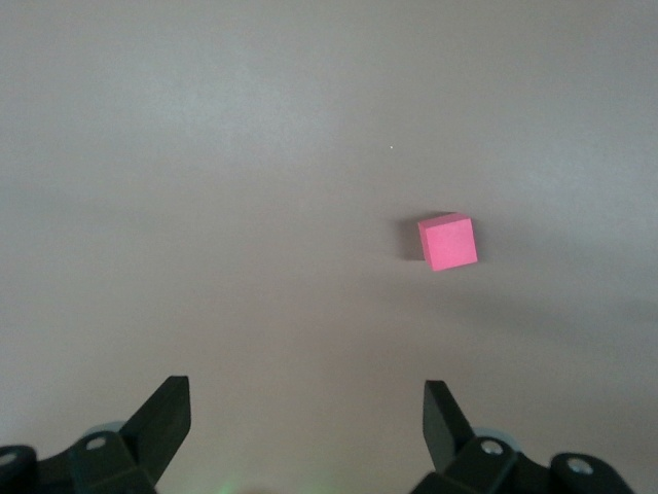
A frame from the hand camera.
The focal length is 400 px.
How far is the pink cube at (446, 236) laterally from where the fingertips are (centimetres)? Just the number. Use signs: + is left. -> -15.8
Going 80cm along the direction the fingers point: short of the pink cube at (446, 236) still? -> No.
